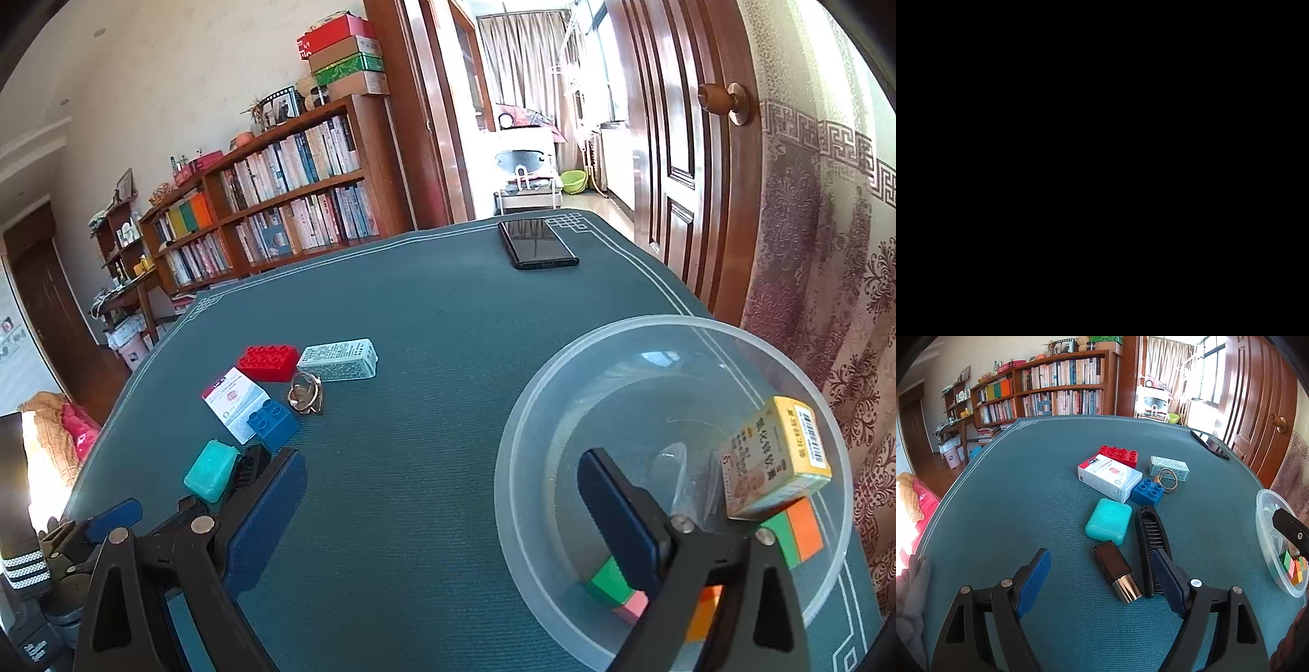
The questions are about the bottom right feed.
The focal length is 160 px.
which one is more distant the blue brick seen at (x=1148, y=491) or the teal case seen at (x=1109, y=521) The blue brick is further.
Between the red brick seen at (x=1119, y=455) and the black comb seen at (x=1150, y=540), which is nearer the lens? That's the black comb.
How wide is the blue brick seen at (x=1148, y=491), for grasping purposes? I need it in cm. That'd be about 3.3 cm.
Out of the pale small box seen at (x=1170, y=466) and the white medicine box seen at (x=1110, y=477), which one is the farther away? My answer is the pale small box.
